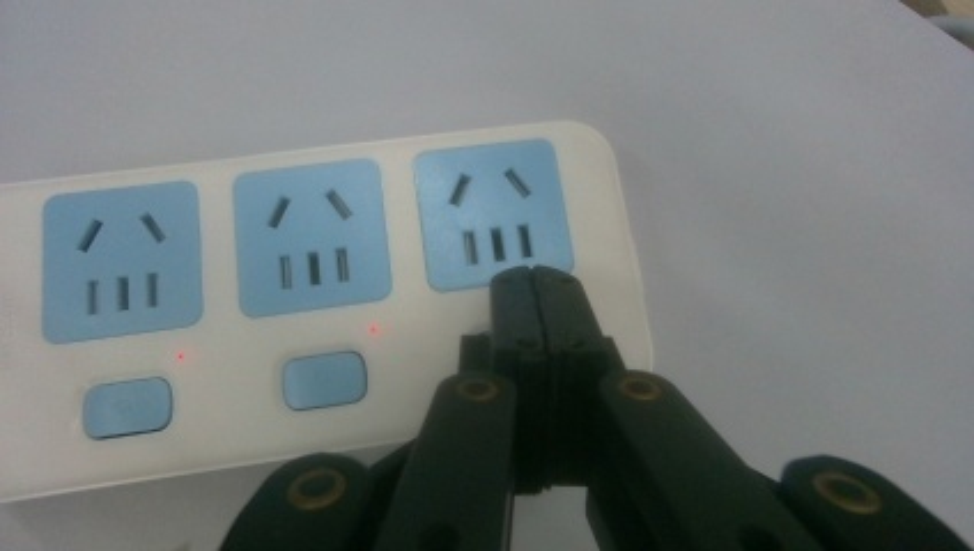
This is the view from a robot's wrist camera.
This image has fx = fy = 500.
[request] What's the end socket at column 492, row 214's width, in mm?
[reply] 33 mm or so.
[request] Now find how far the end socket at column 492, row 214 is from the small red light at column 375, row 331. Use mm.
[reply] roughly 38 mm
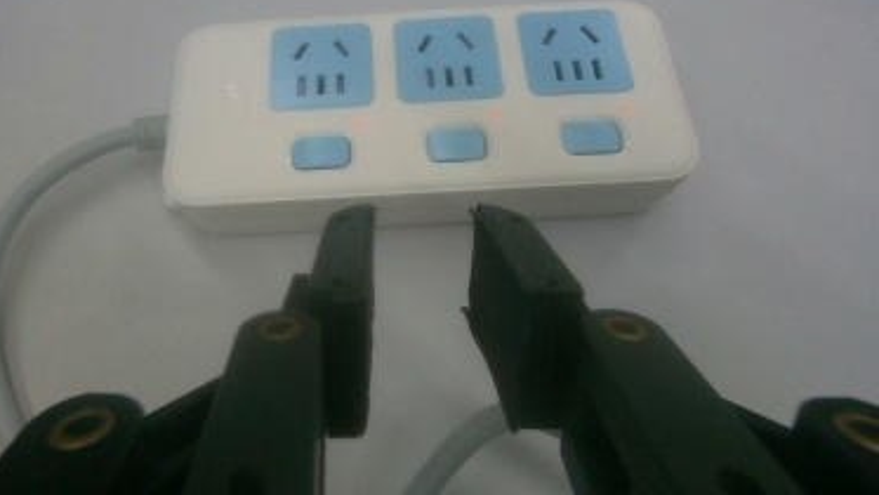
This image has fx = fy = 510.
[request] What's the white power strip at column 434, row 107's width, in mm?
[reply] 73 mm or so.
